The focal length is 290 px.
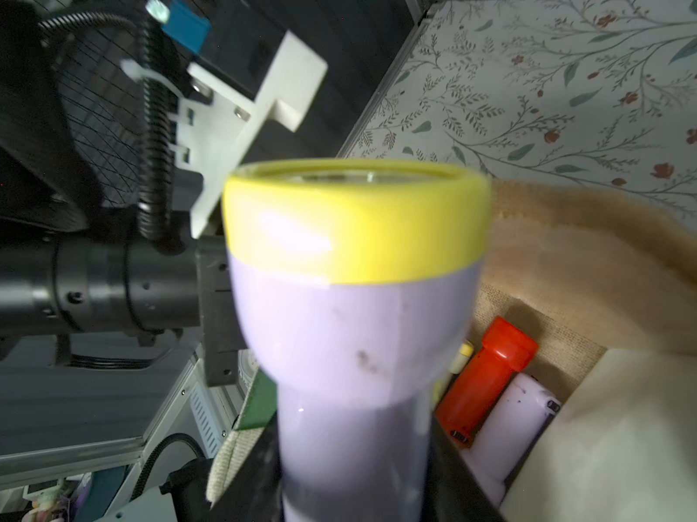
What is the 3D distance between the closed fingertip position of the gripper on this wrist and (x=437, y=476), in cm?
3.3

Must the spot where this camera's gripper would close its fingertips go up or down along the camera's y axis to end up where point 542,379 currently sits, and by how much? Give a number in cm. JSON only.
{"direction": "down", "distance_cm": 5.9}

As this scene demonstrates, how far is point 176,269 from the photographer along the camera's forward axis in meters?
0.130

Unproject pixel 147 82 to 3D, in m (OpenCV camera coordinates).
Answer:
(-0.079, -0.065, 0.116)

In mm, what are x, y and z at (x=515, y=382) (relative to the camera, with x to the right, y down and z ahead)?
(159, 108, 276)

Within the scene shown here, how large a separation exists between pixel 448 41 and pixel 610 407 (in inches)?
19.73

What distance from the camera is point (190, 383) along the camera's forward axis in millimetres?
592

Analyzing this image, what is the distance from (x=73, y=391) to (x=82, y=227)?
0.544 m

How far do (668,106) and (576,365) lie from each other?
0.255 m

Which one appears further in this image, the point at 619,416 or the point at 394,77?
the point at 394,77

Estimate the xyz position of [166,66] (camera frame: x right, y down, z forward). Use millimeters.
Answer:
(-74, -74, 120)

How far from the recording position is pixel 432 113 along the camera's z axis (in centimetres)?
44.0

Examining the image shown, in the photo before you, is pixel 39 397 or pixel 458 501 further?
pixel 39 397

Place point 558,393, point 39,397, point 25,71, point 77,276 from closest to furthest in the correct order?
point 25,71 → point 77,276 → point 558,393 → point 39,397

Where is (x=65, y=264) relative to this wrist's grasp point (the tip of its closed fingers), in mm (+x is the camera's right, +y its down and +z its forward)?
(-118, -48, 27)

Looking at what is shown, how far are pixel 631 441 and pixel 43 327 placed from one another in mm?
285

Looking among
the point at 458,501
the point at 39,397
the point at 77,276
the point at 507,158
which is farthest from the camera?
the point at 39,397

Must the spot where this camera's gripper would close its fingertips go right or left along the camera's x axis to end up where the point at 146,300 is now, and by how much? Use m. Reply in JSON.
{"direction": "left", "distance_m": 0.090}

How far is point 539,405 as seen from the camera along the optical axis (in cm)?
25.8

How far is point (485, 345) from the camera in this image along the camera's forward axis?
0.298 metres

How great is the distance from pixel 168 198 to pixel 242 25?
0.071 m

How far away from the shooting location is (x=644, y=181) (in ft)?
0.896

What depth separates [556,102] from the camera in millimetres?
339

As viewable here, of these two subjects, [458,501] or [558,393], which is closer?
[458,501]

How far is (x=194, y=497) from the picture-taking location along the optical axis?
318 millimetres

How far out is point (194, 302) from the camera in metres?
0.132

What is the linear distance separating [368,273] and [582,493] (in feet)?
0.719
